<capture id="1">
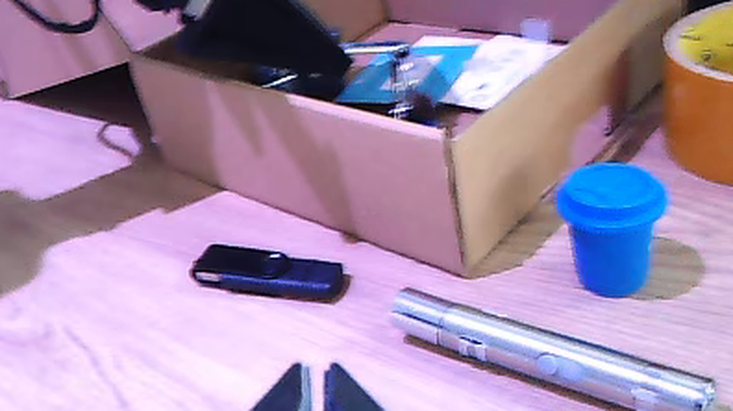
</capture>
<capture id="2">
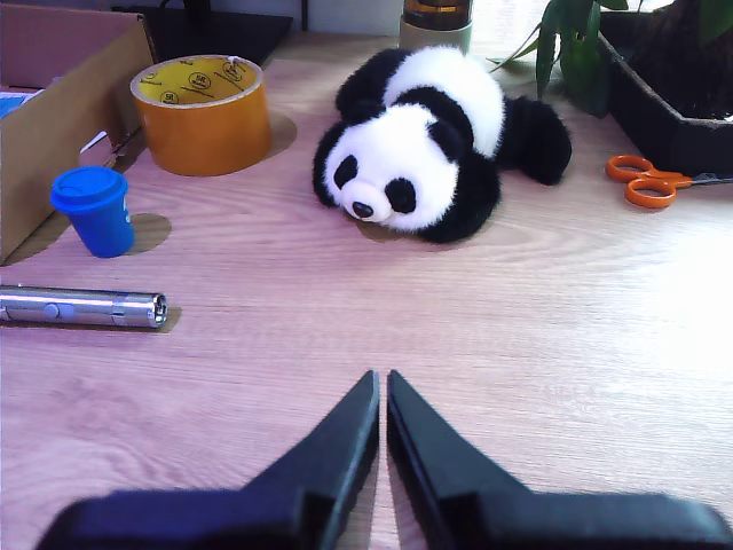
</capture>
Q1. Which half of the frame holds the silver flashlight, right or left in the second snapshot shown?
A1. left

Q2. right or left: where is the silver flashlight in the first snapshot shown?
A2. right

